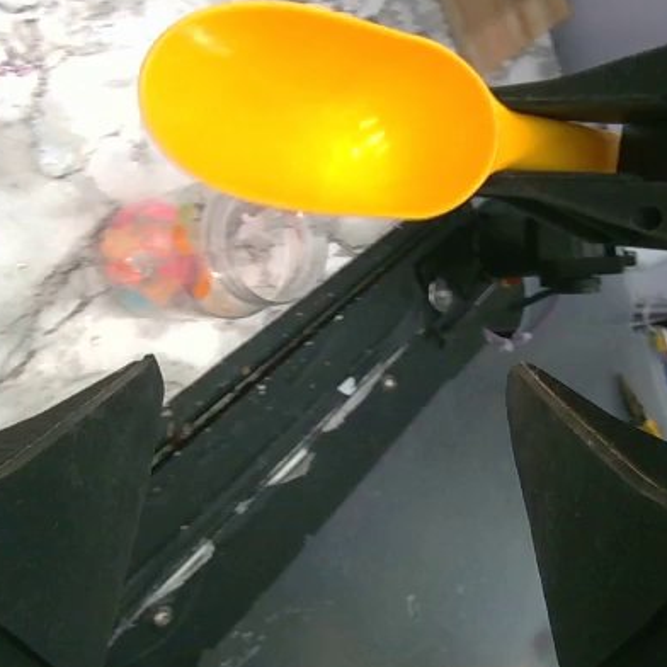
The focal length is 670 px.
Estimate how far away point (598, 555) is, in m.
0.093
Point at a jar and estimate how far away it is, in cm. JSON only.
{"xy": [208, 250], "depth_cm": 45.3}
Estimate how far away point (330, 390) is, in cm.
53.4
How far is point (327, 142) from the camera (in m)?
0.214
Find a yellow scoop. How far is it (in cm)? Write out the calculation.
Position in the image: (298, 106)
Opposite edges: (352, 213), (402, 32)
Size in the image = √((402 - 352)² + (213 - 32)²) = 188 px
Real size ≈ 6.0 cm
Depth = focal length · real size / size in the image = 670 · 6.0 / 188 = 21.4 cm
